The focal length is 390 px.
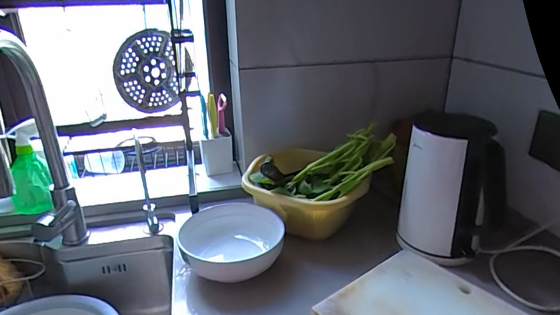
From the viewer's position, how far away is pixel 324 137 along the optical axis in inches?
44.17

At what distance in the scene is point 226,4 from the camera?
0.93 m

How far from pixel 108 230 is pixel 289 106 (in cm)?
53.3

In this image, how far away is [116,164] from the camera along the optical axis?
873mm

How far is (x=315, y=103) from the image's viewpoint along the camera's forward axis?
1.02m

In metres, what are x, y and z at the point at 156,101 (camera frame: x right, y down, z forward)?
(-0.302, -0.137, 0.945)

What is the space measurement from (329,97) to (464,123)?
1.262 feet

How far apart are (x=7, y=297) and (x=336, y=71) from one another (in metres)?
0.86

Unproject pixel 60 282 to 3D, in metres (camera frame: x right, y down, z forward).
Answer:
(-0.464, 0.265, 0.821)

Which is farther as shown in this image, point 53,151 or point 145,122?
point 145,122

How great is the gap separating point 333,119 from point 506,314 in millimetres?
632

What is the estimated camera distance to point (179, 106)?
0.97 metres

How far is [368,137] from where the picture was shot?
744 millimetres

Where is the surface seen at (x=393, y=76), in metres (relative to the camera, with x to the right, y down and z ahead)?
(0.284, -0.203, 0.967)

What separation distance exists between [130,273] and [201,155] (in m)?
0.42

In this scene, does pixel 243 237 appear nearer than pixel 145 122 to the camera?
Yes

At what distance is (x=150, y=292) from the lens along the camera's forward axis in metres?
0.84

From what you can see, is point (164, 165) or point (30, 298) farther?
point (164, 165)

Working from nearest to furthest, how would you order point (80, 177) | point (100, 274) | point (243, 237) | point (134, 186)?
point (243, 237) → point (100, 274) → point (80, 177) → point (134, 186)

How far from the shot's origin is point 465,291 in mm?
600

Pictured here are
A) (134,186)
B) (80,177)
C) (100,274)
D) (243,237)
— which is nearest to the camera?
(243,237)

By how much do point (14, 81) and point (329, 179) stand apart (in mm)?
596

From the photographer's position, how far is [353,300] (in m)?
0.59
